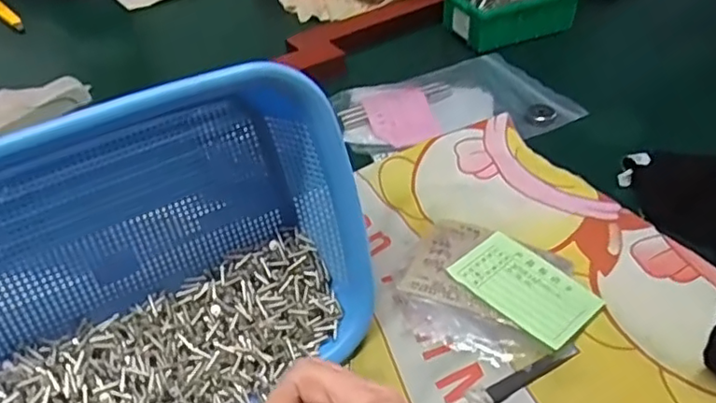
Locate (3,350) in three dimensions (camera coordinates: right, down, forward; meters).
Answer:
(-0.214, 0.090, 0.361)

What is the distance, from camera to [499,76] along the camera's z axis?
69.0 cm

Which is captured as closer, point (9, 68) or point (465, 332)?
point (465, 332)

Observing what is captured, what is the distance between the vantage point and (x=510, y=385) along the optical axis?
1.280ft

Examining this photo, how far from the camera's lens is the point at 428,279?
1.460ft

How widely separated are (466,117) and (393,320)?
29.0 cm

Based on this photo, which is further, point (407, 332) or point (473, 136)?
point (473, 136)

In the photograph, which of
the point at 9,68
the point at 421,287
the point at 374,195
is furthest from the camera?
the point at 9,68

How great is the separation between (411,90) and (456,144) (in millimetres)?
113

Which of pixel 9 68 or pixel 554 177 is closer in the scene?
pixel 554 177

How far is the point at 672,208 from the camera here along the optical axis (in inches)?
19.49

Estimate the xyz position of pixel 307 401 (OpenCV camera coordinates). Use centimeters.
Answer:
(-2.3, 9.0, 27.1)

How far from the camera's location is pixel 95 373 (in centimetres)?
36.6

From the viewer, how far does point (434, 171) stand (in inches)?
22.15

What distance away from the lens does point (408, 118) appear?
625 millimetres

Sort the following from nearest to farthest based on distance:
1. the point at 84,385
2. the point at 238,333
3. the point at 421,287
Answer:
1. the point at 84,385
2. the point at 238,333
3. the point at 421,287

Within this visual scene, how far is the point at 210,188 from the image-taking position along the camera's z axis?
420 millimetres

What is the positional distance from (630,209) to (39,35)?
915 mm

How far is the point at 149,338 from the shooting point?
0.38 meters

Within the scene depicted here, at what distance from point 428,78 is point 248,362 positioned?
42.5cm

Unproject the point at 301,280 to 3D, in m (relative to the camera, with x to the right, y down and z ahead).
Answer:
(-0.039, 0.054, 0.422)

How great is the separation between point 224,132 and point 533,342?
0.812ft

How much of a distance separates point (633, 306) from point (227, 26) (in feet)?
2.23
